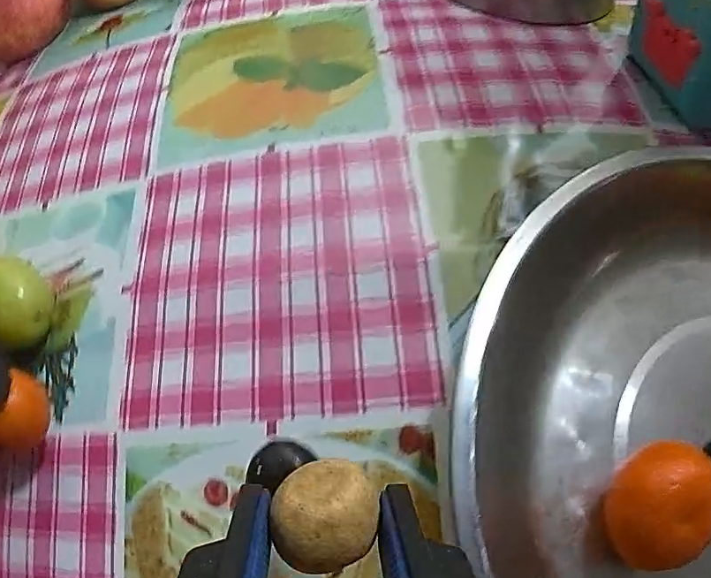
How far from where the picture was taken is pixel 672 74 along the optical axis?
0.224 meters

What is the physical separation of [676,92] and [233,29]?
0.817ft

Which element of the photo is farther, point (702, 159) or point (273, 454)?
point (702, 159)

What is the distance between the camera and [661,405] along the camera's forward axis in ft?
0.564

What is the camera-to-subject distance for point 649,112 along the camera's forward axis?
237mm

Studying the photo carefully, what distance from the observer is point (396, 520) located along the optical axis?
0.102 meters

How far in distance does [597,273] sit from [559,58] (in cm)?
13.8

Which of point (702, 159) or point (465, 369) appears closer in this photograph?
point (465, 369)

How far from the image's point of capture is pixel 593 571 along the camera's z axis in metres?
0.148

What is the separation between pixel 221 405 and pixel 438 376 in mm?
79

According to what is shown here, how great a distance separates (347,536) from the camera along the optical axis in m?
0.106

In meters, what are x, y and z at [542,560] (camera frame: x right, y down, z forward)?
(0.061, 0.084, 0.150)

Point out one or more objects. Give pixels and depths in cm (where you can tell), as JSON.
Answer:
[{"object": "steel basin", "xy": [629, 320], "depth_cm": 18.7}, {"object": "round tan fruit", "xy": [322, 516], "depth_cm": 10.6}, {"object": "dark fruit", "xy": [277, 461]}]

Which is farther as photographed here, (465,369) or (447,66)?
(447,66)

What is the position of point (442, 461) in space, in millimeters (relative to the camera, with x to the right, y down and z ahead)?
(30, 57, 172)

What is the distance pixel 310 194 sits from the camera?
23.0cm

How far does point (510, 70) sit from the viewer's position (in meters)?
0.256

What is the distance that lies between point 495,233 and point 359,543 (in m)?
0.140
